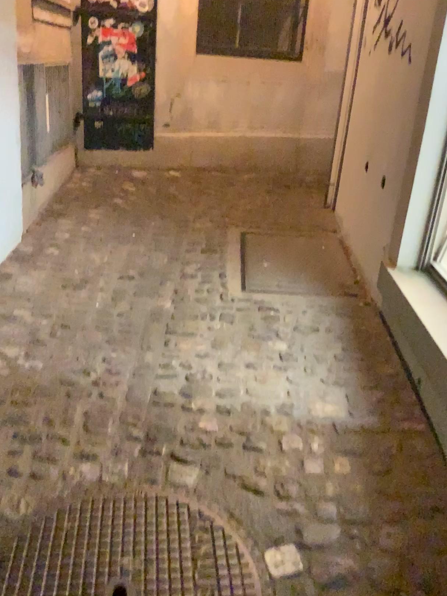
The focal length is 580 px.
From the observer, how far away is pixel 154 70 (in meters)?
4.69

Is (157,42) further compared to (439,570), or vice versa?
(157,42)

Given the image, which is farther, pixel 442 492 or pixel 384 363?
pixel 384 363

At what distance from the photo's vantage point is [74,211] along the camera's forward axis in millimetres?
3905

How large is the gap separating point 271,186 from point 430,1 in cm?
259

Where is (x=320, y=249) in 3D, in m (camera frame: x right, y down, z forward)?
(0.60, -0.30, 3.59)

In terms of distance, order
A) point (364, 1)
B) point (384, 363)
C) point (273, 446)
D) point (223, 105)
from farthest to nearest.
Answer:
point (223, 105) > point (364, 1) > point (384, 363) > point (273, 446)

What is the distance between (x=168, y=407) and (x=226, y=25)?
12.2 ft

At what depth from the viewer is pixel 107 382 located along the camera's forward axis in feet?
7.20

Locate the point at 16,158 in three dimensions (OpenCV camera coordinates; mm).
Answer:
(-1064, -716, 3005)

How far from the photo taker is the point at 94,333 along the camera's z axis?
2505mm

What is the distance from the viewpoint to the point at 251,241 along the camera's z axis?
3652 mm

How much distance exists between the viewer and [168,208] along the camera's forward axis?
419 centimetres

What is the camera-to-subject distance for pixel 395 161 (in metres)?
2.72

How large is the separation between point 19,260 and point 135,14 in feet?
8.06

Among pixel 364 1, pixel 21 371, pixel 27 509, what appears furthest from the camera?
pixel 364 1

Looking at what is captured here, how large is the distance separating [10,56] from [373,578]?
106 inches

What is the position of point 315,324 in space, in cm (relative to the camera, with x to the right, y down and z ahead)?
(42, 12, 269)

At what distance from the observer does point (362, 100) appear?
3.56 metres

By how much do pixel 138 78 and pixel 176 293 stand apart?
2.50 m

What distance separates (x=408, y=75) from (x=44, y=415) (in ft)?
6.89

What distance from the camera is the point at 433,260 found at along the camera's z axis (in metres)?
2.50

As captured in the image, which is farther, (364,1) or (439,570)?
(364,1)
